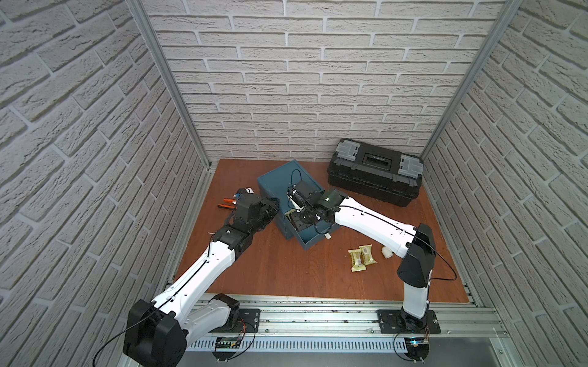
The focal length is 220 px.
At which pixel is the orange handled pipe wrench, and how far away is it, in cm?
(232, 202), 58.9 cm
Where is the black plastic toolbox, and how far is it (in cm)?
(378, 172), 97.0 cm
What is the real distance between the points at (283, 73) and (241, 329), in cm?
94.9
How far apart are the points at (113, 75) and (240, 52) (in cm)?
41.1
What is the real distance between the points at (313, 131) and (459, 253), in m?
0.854
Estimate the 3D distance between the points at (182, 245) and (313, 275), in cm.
57.5
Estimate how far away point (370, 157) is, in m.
1.022
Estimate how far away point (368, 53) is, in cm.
83.1
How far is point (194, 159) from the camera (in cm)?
114.2
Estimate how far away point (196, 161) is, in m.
1.164
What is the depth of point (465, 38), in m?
0.795
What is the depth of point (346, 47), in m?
0.814
